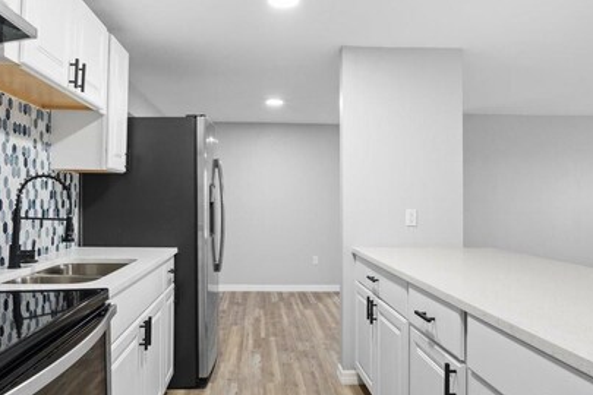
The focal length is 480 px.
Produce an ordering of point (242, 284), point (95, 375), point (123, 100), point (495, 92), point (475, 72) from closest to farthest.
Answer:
point (95, 375) < point (123, 100) < point (475, 72) < point (495, 92) < point (242, 284)

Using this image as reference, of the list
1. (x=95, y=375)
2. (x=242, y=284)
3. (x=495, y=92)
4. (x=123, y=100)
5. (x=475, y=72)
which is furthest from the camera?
(x=242, y=284)

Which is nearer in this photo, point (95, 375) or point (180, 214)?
point (95, 375)

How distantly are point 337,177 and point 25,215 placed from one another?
4.58 m

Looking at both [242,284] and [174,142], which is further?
[242,284]

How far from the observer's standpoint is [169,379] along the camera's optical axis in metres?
2.81

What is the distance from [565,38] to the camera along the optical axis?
10.5ft

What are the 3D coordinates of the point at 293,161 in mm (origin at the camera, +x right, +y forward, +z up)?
(-48, 6382, 481)

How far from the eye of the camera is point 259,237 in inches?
250

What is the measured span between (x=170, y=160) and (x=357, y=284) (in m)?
1.43

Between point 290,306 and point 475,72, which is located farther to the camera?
point 290,306

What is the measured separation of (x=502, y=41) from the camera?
3226mm

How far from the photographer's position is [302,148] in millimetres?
6407

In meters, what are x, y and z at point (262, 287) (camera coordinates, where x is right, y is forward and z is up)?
(-0.46, 6.35, -1.20)

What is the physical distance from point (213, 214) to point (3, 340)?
219 cm

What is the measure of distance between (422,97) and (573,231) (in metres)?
4.33

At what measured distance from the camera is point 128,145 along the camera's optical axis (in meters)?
2.96

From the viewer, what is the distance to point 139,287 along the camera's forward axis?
6.88 feet

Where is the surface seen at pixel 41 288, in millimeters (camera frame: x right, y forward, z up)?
(-875, 1590, -314)

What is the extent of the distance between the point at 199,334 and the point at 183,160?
110 cm

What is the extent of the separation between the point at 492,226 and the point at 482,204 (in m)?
0.32

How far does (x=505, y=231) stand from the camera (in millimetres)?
6350

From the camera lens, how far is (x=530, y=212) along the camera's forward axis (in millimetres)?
6378
